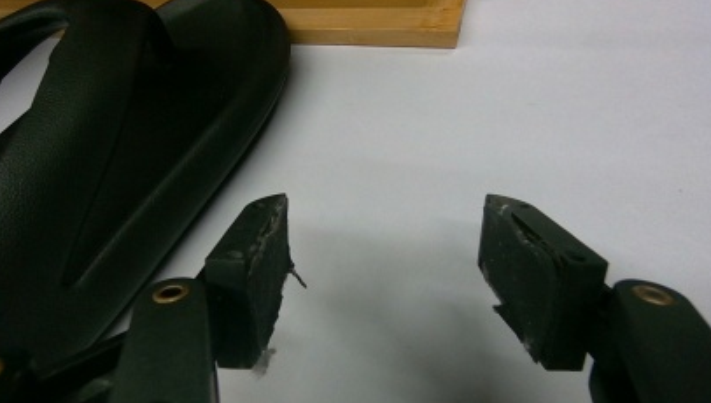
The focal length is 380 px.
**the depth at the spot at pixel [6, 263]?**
105 mm.

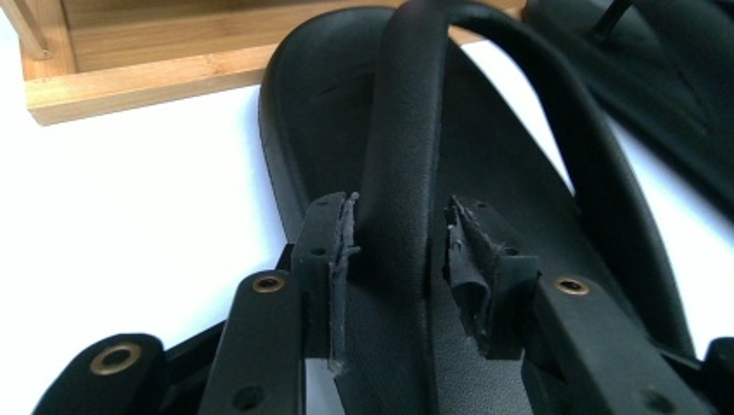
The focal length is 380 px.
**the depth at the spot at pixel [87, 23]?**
205 mm.

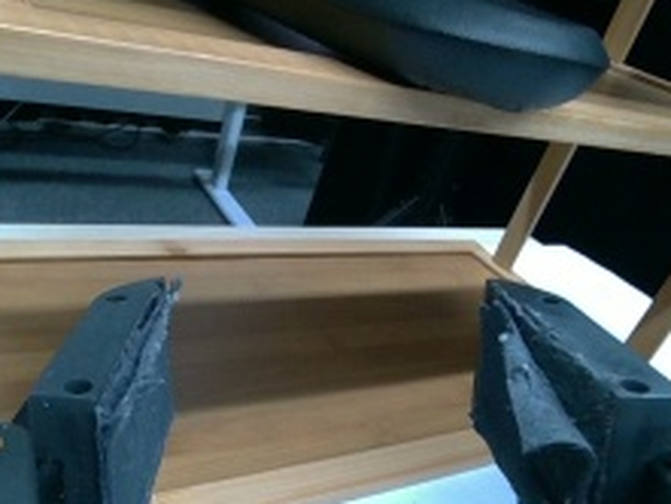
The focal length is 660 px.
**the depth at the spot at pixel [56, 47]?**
136 mm.

